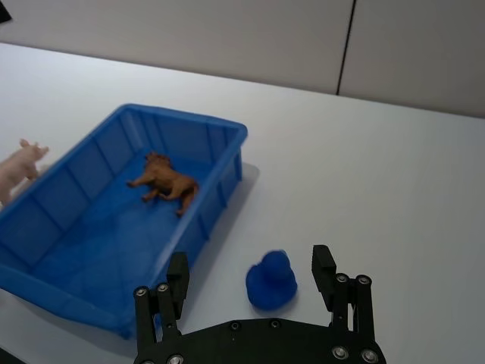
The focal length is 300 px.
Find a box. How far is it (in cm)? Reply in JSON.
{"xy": [99, 251], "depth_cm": 32.3}
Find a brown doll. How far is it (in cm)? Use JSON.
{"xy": [165, 180], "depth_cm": 35.4}
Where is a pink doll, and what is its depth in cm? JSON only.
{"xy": [19, 162], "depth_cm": 36.9}
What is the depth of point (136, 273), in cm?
30.2
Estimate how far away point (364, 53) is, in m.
0.454
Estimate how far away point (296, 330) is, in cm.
11.0
